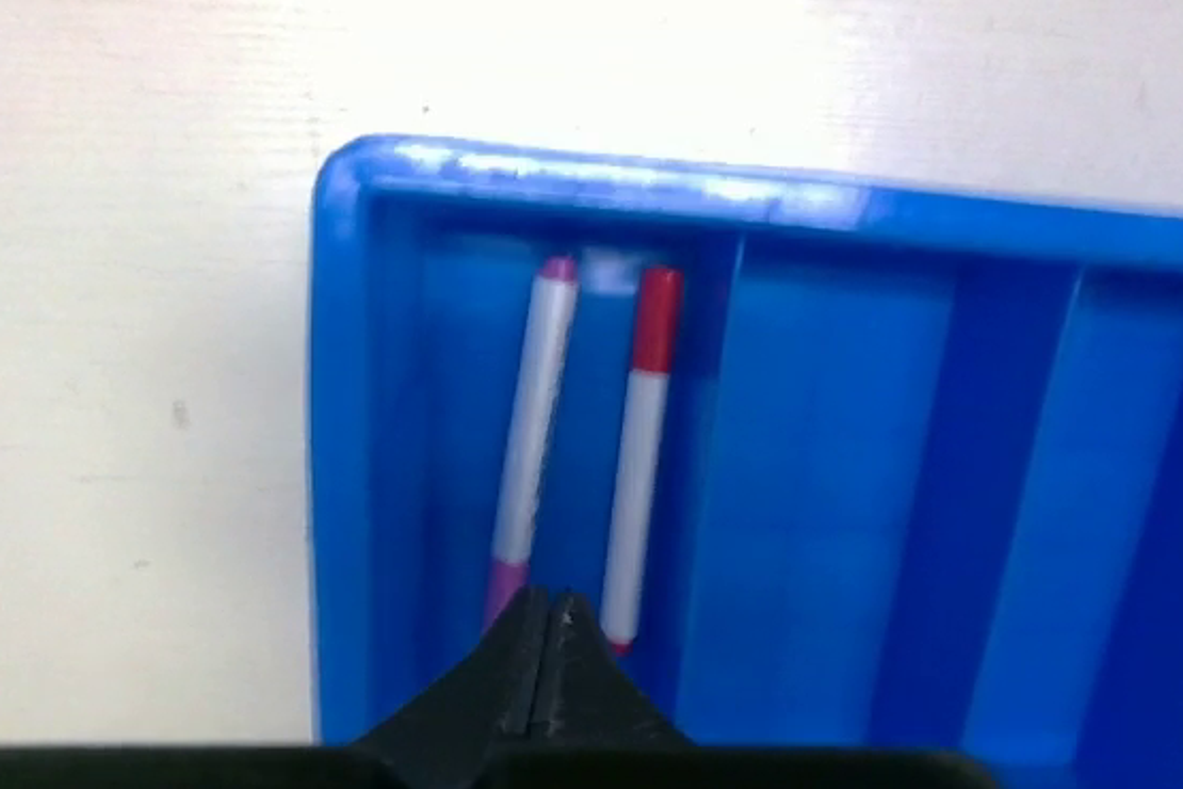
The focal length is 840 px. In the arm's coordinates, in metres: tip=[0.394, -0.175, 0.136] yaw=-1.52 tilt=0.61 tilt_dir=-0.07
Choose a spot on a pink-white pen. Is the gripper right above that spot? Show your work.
Pink-white pen: pixel (553, 284)
Where the gripper would land: (536, 472)
Offset right in the picture ≈ 0.006 m
Offset up in the picture ≈ 0.056 m
Picture right, in the arm's axes = (cos(yaw), sin(yaw)) = (cos(-1.52), sin(-1.52)) = (0.051, -0.999)
Picture up, in the arm's axes = (-sin(yaw), cos(yaw)) = (0.999, 0.051)
Move = offset right × picture right + offset up × picture up = 0.006 × (0.051, -0.999) + 0.056 × (0.999, 0.051) = (0.056, -0.003) m
New position = tip + move = (0.394, -0.175) + (0.056, -0.003) = (0.450, -0.178) m
Distance to move = √(0.056² + (-0.003)²) = 0.056 m
Lined up (within 0.02 m)? 0.056 ≥ 0.02, so no
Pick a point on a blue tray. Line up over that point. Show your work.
Blue tray: pixel (970, 485)
Where the gripper would land: (536, 472)
Offset right in the picture ≈ 0.125 m
Offset up in the picture ≈ 0.000 m
Picture right, in the arm's axes = (cos(yaw), sin(yaw)) = (cos(-1.52), sin(-1.52)) = (0.051, -0.999)
Picture up, in the arm's axes = (-sin(yaw), cos(yaw)) = (0.999, 0.051)
Move = offset right × picture right + offset up × picture up = 0.125 × (0.051, -0.999) + 0.000 × (0.999, 0.051) = (0.006, -0.125) m
New position = tip + move = (0.394, -0.175) + (0.006, -0.125) = (0.400, -0.300) m
Distance to move = √(0.006² + (-0.125)²) = 0.125 m
Lined up before moving (within 0.02 m)? 0.125 ≥ 0.02, so no
